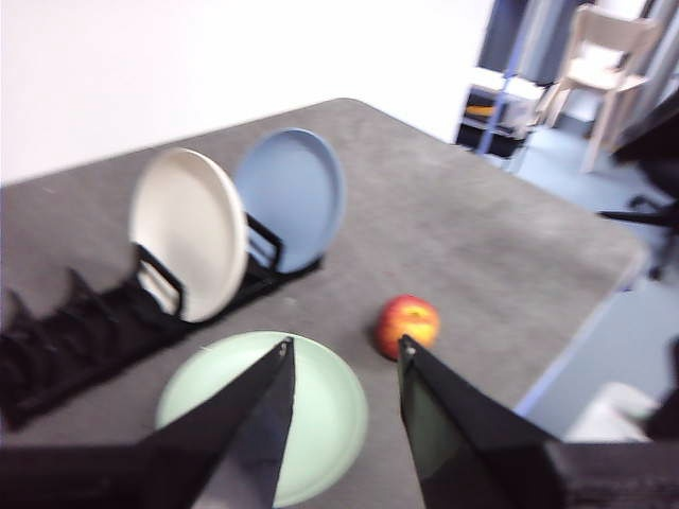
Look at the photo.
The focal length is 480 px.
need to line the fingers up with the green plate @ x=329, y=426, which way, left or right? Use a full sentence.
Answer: To reach the green plate @ x=329, y=426, the hand has to go left.
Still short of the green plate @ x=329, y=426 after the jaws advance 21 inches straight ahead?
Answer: no
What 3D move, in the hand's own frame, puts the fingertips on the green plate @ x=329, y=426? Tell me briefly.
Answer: Go 0.8 inches left, 10.7 inches down and 11.9 inches forward.
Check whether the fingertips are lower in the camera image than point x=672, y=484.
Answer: No.
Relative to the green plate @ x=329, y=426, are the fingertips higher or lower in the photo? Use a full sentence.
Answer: In the photo, the fingertips appear higher than the green plate @ x=329, y=426.
